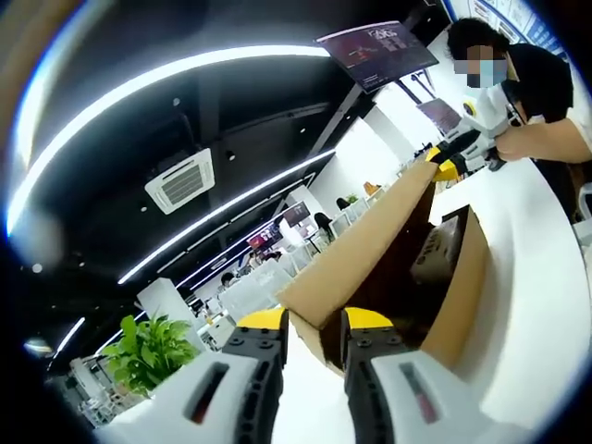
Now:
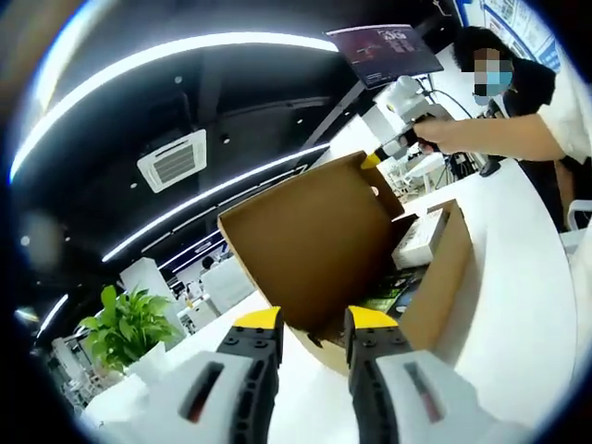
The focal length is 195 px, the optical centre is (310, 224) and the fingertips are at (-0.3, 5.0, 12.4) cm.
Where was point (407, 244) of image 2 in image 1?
[425, 258]
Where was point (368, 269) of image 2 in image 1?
[388, 284]
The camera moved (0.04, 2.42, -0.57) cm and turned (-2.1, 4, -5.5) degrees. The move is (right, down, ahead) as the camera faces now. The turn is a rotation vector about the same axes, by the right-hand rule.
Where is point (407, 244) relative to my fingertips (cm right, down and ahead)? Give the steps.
In image 1: (425, 258)
Lens distortion: too large to triangulate
Depth ≈ 25.2 cm
Right of the camera ≈ 13.8 cm
Down from the camera ≈ 2.9 cm
From the fingertips = (right, down, depth) - fingertips = (13.8, 2.9, 25.2) - (-0.3, 5.0, 12.4) = (14.1, -2.1, 12.8) cm
Is that point where the fingertips would close? no
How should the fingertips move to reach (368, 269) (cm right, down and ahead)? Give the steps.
In image 1: (388, 284)
Lens distortion: too large to triangulate
Depth ≈ 31.4 cm
Right of the camera ≈ 9.8 cm
Down from the camera ≈ 7.6 cm
From the fingertips = (right, down, depth) - fingertips = (9.8, 7.6, 31.4) - (-0.3, 5.0, 12.4) = (10.1, 2.6, 19.0) cm
Is that point where the fingertips would close? no
